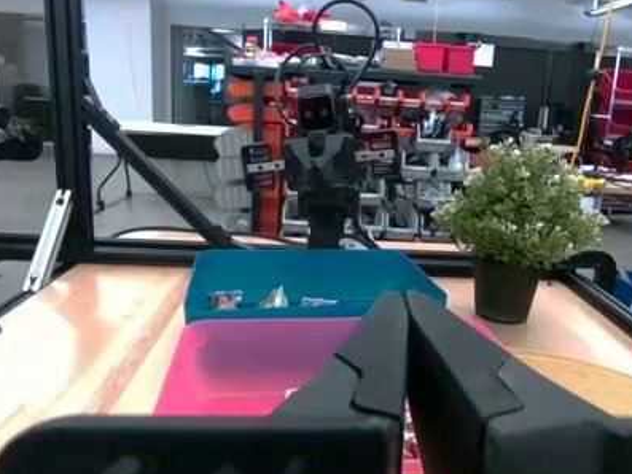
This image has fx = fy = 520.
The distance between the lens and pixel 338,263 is 63.7 centimetres.
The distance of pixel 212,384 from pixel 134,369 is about 8.8 centimetres.
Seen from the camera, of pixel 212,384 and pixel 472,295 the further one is pixel 472,295.
